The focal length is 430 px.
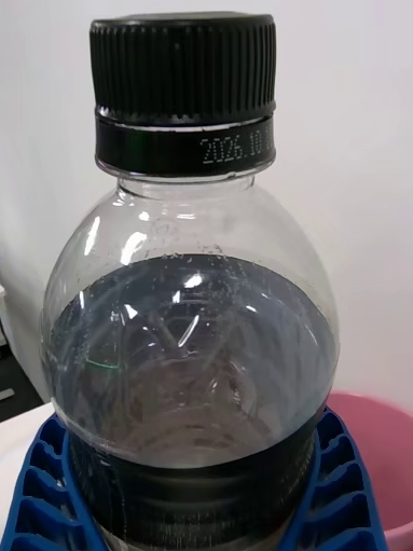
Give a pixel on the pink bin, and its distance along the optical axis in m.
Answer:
(393,467), 0.381 m

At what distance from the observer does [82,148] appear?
0.858m

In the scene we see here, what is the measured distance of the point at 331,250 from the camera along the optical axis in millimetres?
403

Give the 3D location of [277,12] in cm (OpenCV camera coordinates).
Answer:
(6.3, -23.4, 37.6)

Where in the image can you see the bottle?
(188, 339)

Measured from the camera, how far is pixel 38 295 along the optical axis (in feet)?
5.522

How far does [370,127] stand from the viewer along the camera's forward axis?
1.104 ft

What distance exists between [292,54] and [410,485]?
1.274 ft

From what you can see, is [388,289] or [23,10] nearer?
[388,289]

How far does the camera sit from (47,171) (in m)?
1.105

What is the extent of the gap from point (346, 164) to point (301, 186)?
2.21 inches

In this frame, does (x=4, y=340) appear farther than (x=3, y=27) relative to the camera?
Yes

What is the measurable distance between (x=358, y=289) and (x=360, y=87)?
6.67 inches

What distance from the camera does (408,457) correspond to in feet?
1.186

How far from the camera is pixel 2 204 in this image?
1824mm

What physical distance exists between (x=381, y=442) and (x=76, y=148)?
0.786 metres

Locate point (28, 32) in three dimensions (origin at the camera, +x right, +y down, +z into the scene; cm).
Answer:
(-40.5, -55.3, 94.1)

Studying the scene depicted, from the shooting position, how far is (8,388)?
100.96 inches

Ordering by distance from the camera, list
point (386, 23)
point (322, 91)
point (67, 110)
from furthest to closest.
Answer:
point (67, 110) → point (322, 91) → point (386, 23)
